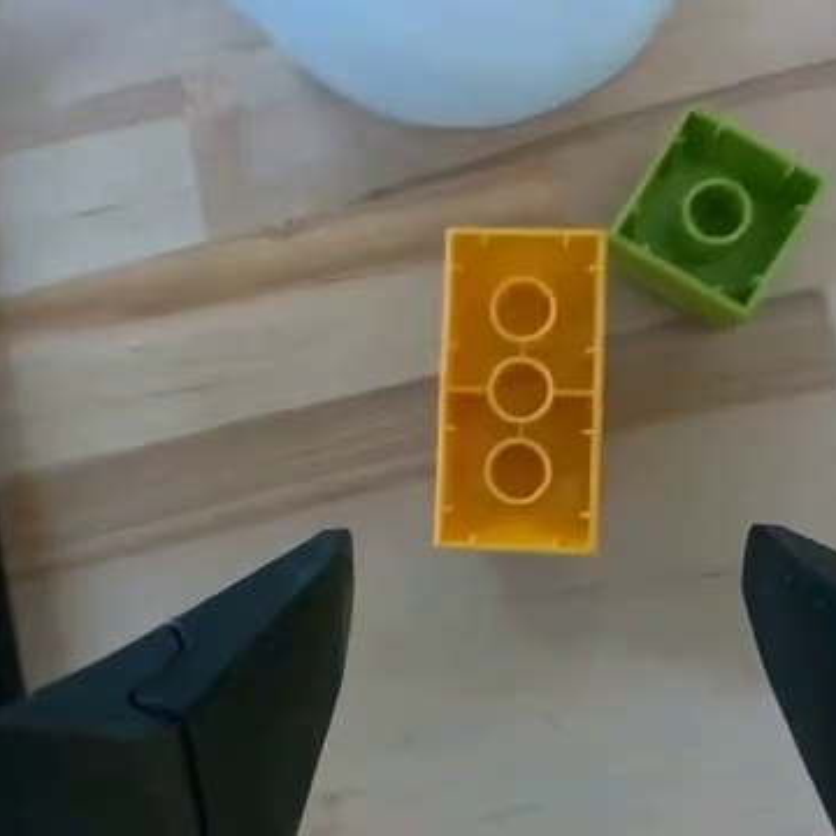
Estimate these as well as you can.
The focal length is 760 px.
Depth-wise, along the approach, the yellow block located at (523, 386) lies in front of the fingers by 1.9 inches.
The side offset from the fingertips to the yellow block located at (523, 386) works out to 0.1 inches to the left.
